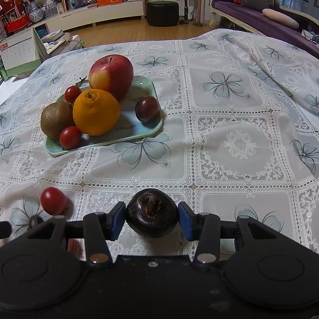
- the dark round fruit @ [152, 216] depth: 12.6 centimetres
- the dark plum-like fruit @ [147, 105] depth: 25.2 centimetres
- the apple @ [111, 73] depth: 24.6 centimetres
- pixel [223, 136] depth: 24.1 centimetres
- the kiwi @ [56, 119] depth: 23.9 centimetres
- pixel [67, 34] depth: 90.5 centimetres
